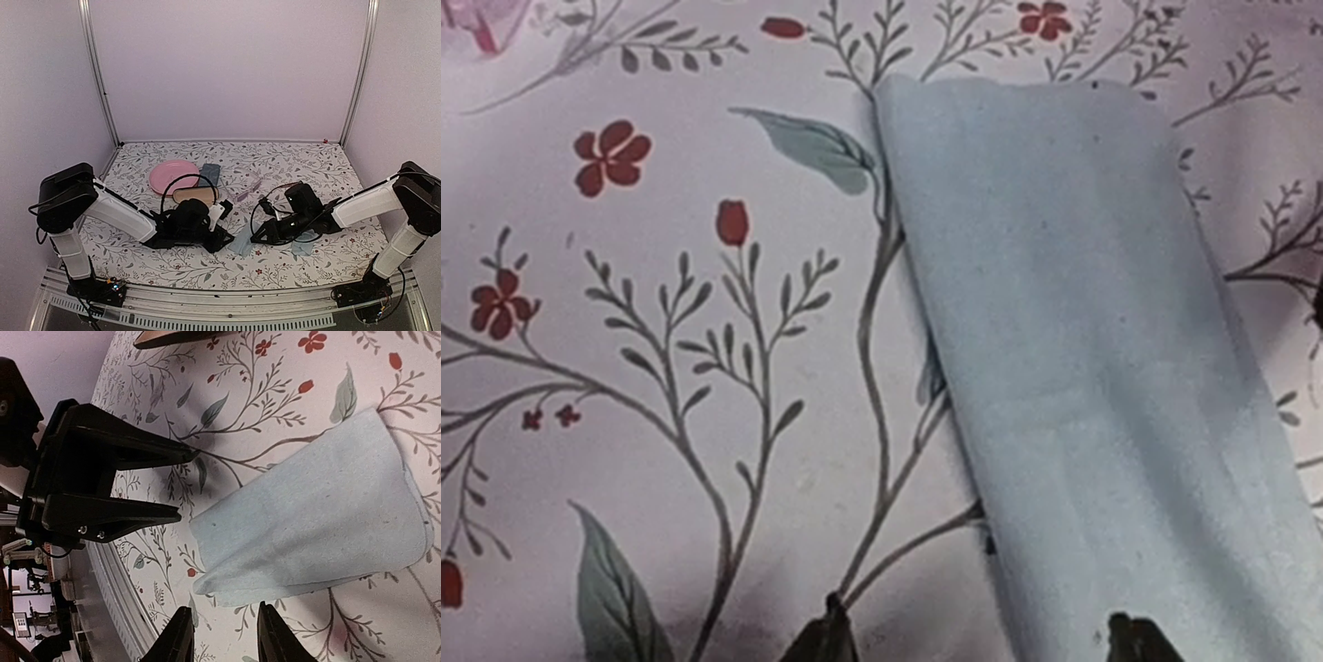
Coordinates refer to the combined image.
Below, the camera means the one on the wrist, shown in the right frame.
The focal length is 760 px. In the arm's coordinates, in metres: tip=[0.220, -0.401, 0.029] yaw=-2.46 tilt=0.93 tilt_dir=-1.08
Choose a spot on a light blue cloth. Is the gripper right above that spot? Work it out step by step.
Light blue cloth: pixel (1089, 392)
Spot straight below the gripper: (946, 647)
Offset right in the image ≈ 0.027 m
Offset up in the image ≈ 0.045 m
Image right, in the arm's axes = (cos(yaw), sin(yaw)) = (cos(-2.46), sin(-2.46)) = (-0.777, -0.630)
Image up, in the arm's axes = (-sin(yaw), cos(yaw)) = (0.630, -0.777)
Move = offset right × image right + offset up × image up = 0.027 × (-0.777, -0.630) + 0.045 × (0.630, -0.777) = (0.007, -0.052) m
Goal = tip + move = (0.220, -0.401) + (0.007, -0.052) = (0.227, -0.453) m
Length of the move = √(0.007² + (-0.052)²) = 0.052 m
Lined up (within 0.02 m)? 0.052 ≥ 0.02, so no
